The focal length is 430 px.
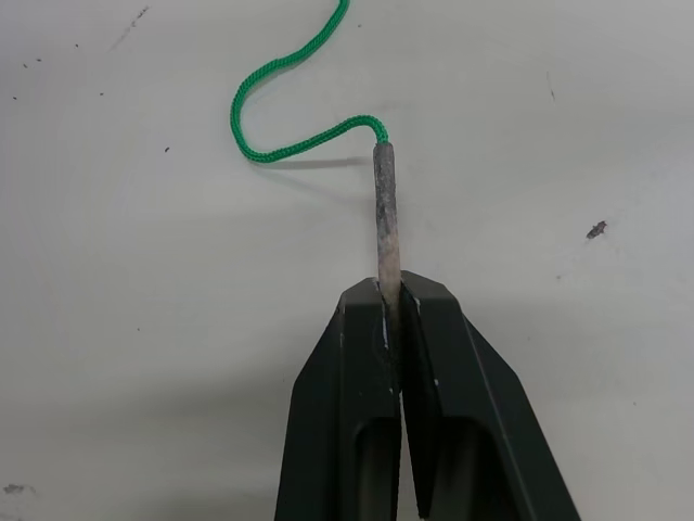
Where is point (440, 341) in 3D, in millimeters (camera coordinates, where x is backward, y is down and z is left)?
(-68, 14, -15)

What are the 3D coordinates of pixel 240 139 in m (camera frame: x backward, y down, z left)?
(-0.118, -0.033, 0.030)

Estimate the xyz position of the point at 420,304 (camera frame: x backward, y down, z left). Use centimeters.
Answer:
(-7.6, 0.8, -1.3)

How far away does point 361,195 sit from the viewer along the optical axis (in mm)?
118

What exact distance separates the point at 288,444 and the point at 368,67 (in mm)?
103

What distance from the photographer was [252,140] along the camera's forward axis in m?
0.12

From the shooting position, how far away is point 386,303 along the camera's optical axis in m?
0.09

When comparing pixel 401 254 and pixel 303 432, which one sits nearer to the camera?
pixel 303 432

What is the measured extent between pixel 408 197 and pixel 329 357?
0.183 feet

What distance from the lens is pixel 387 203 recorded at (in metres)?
0.10

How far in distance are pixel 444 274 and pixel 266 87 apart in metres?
0.07

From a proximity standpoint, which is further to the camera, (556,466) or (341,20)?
(341,20)

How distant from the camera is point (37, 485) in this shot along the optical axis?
0.328 ft

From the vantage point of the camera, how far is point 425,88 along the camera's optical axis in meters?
0.12

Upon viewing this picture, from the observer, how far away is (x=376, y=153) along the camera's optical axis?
0.10 meters

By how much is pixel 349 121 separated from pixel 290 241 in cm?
3.7

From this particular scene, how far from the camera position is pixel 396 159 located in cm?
11.5

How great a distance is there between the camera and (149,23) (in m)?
0.14

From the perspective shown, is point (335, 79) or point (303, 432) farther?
point (335, 79)
